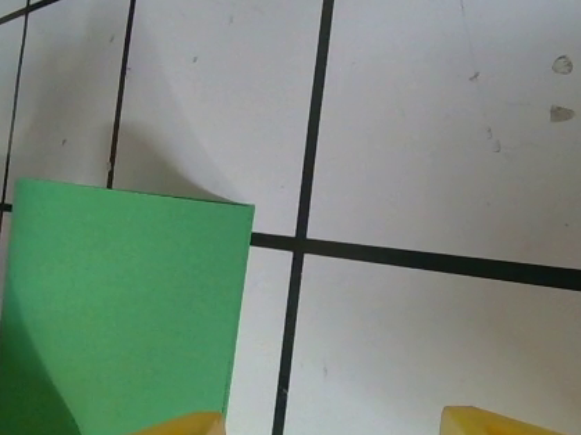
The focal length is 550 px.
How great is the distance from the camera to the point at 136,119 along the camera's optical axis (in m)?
0.205

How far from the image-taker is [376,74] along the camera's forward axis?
0.442 ft

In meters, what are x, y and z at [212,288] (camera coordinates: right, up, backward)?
(-0.023, -0.021, -0.162)

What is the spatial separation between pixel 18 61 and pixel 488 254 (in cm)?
26.3

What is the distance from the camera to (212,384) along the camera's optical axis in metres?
0.160

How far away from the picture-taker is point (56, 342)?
0.173m

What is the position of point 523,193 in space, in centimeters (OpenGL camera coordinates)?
(4.7, 0.5, -10.7)

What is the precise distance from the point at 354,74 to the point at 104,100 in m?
0.123

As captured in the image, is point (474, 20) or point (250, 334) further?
point (250, 334)

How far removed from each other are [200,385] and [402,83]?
0.335 ft

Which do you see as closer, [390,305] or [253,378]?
[390,305]

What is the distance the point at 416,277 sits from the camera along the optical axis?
12.1 centimetres

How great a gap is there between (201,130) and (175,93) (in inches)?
0.86

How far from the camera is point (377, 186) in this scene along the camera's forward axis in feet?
0.429

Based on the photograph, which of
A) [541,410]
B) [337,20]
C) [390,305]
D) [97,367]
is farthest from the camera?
[97,367]

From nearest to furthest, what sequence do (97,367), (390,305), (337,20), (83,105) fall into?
(390,305)
(337,20)
(97,367)
(83,105)

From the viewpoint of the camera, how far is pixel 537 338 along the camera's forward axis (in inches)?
4.02

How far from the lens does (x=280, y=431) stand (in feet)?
0.468

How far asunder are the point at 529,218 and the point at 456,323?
0.026 meters

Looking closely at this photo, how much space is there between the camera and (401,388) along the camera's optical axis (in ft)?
0.395

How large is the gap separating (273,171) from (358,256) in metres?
0.038

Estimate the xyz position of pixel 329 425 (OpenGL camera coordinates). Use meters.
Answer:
(0.010, -0.051, -0.133)
